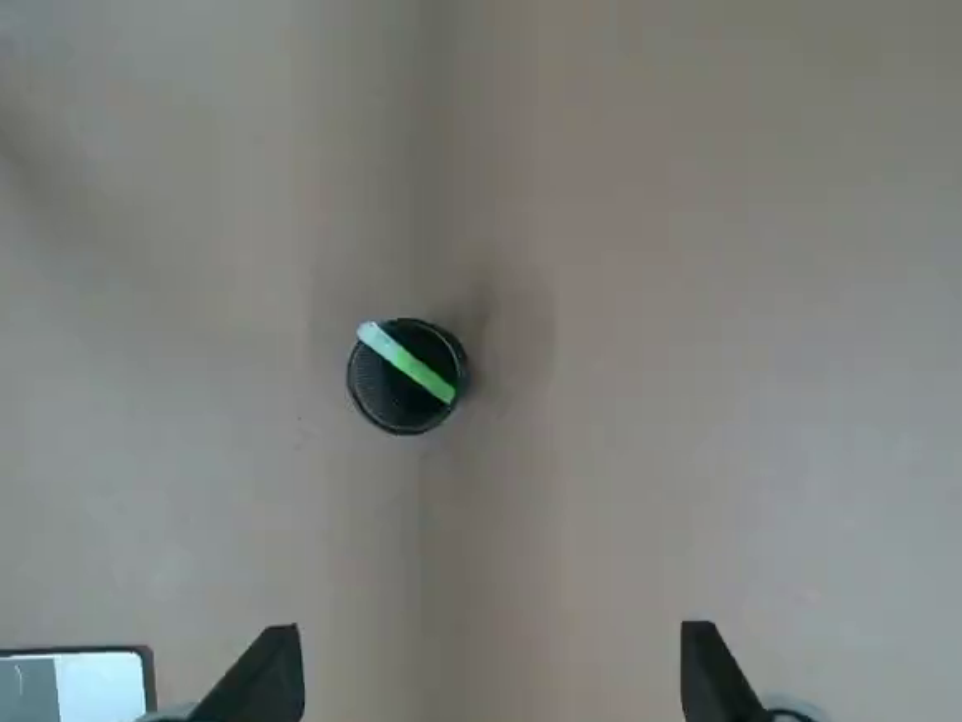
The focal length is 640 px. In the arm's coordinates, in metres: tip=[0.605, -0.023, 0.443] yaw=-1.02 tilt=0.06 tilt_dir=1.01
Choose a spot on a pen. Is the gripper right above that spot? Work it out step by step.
Pen: at (408, 360)
Where the gripper would land: (536, 429)
Offset right in the picture ~ -0.098 m
Offset up in the picture ~ 0.065 m
Picture right, in the arm's axes = (cos(yaw), sin(yaw)) = (cos(-1.02), sin(-1.02)) = (0.523, -0.852)
Picture up, in the arm's axes = (-sin(yaw), cos(yaw)) = (0.852, 0.523)
Move = offset right * picture right + offset up * picture up = -0.098 * (0.523, -0.852) + 0.065 * (0.852, 0.523) = (0.004, 0.117) m
Target = tip + move = (0.605, -0.023) + (0.004, 0.117) = (0.609, 0.094) m
Distance to move = sqrt(0.004**2 + 0.117**2) = 0.117 m
Lined up (within 0.02 m)? 0.117 >= 0.02, so no
